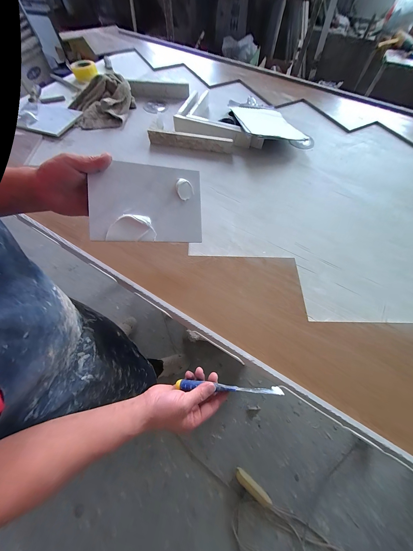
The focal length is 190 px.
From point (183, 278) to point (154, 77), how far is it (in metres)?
1.141

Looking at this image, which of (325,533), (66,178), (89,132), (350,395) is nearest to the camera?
(66,178)

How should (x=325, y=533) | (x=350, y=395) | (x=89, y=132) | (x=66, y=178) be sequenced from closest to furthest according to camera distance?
(x=66, y=178) < (x=350, y=395) < (x=89, y=132) < (x=325, y=533)

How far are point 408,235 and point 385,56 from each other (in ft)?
5.775

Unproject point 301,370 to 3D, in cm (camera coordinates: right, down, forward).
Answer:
(19.3, 19.5, 38.8)

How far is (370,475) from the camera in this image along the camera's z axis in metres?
0.990

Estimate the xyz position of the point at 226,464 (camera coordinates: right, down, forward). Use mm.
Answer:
(105, 1011, 1013)

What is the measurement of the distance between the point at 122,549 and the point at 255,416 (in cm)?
94.5

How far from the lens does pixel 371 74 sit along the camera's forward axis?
155.3 centimetres

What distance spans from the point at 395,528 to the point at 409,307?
1293mm

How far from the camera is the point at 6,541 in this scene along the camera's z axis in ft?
3.143

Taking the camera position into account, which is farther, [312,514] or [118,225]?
[312,514]

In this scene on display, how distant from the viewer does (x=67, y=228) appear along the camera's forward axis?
52.6 cm

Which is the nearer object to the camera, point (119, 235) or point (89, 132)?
point (119, 235)

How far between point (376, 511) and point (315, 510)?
29.9 cm

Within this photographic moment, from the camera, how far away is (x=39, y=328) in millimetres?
284

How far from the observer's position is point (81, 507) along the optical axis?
36.82 inches

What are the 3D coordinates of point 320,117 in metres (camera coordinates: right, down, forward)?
(0.477, -0.665, 0.797)

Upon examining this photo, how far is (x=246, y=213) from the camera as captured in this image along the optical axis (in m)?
0.589

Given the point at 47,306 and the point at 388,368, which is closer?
the point at 47,306

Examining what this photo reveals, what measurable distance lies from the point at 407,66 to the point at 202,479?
2.978m

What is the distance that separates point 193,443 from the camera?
3.418 ft

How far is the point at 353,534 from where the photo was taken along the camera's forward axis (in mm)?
900
